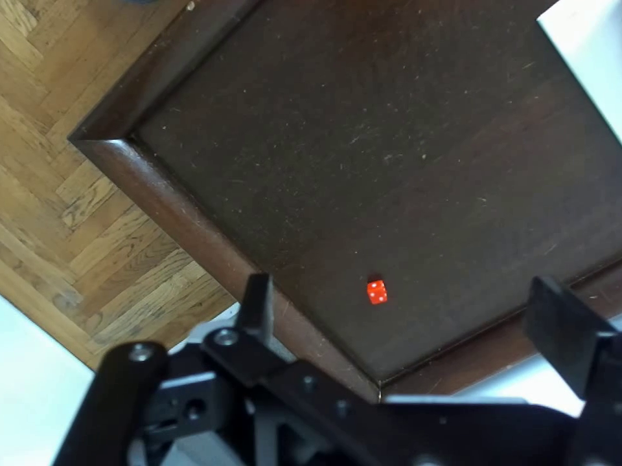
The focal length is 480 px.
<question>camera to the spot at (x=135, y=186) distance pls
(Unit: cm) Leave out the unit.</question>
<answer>42.1</answer>
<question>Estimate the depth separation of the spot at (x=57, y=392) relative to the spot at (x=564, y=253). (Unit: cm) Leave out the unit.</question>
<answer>92.4</answer>
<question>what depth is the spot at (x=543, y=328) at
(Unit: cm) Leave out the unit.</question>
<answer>14.8</answer>
